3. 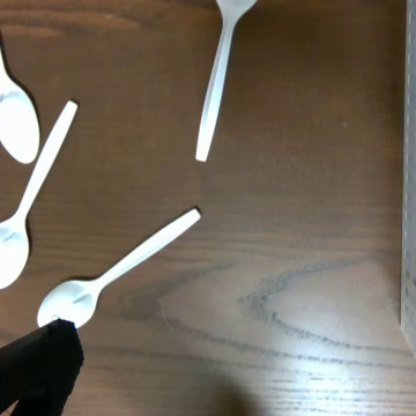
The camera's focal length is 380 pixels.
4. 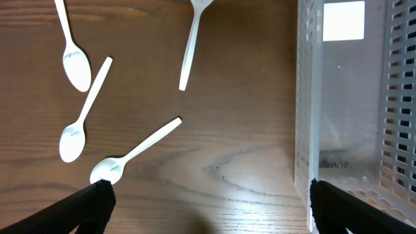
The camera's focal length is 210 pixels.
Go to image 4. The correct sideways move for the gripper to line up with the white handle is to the left.
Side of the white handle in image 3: left.
